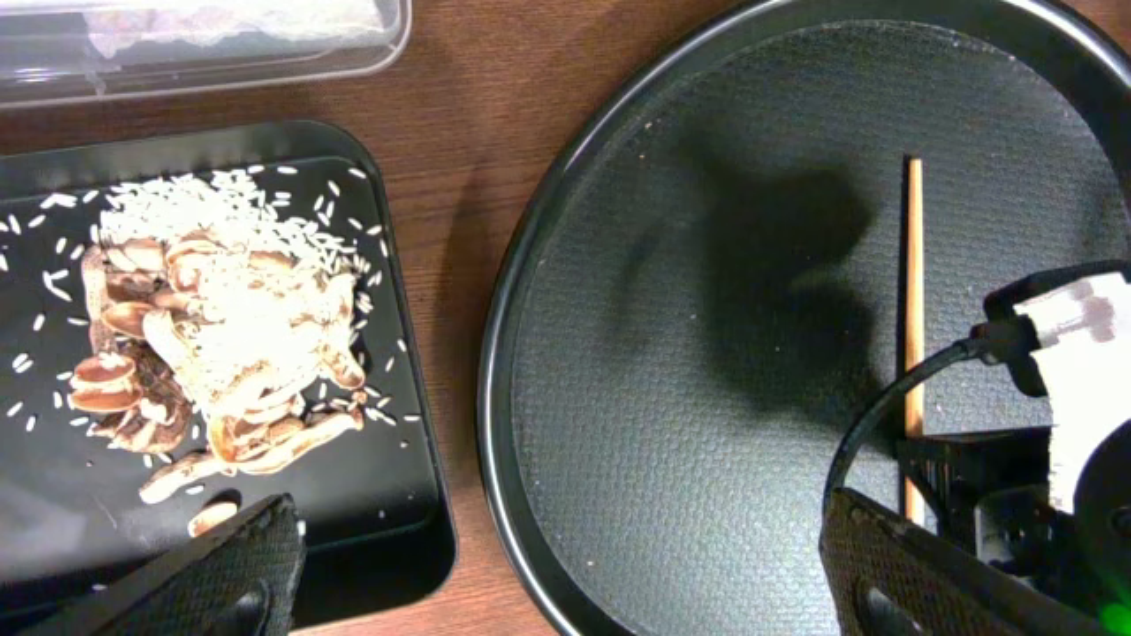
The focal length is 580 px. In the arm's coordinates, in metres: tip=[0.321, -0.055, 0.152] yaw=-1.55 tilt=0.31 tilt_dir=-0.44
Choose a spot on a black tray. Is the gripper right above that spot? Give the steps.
Black tray: at (83, 532)
Going straight down, the gripper lands at: (514, 334)
Gap right in the picture ~ -0.181 m
Gap up in the picture ~ -0.082 m
Picture right, in the arm's axes = (cos(yaw), sin(yaw)) = (cos(-1.55), sin(-1.55)) = (0.021, -1.000)
Picture up, in the arm's axes = (-sin(yaw), cos(yaw)) = (1.000, 0.021)
Move = gap right * picture right + gap up * picture up = -0.181 * (0.021, -1.000) + (-0.082) * (1.000, 0.021) = (-0.086, 0.179) m
Target = tip + move = (0.321, -0.055) + (-0.086, 0.179) = (0.235, 0.124) m
Distance to move = sqrt((-0.086)**2 + 0.179**2) = 0.199 m
Lined up (within 0.02 m)? 0.199 >= 0.02, so no
